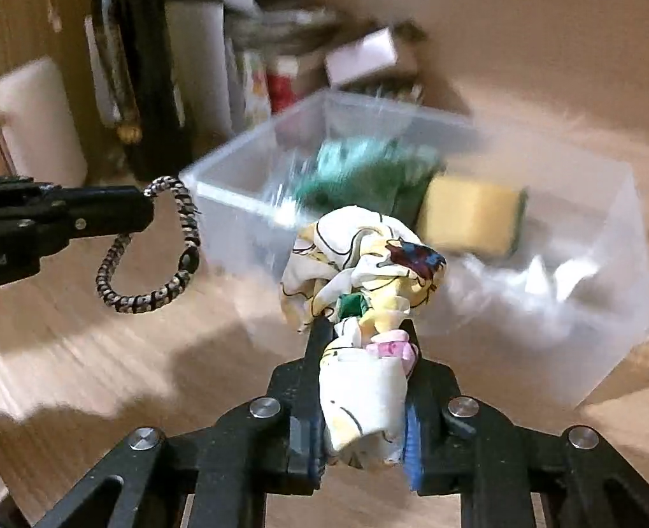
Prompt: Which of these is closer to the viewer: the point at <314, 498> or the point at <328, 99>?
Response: the point at <314, 498>

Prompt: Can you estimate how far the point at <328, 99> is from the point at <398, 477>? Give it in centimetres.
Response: 27.9 centimetres

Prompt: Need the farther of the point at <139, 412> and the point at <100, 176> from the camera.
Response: the point at <100, 176>

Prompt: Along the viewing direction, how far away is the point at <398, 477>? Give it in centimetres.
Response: 16.0 centimetres

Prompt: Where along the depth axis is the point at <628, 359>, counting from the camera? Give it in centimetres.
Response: 18.1 centimetres

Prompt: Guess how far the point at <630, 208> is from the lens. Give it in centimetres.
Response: 18.1 centimetres

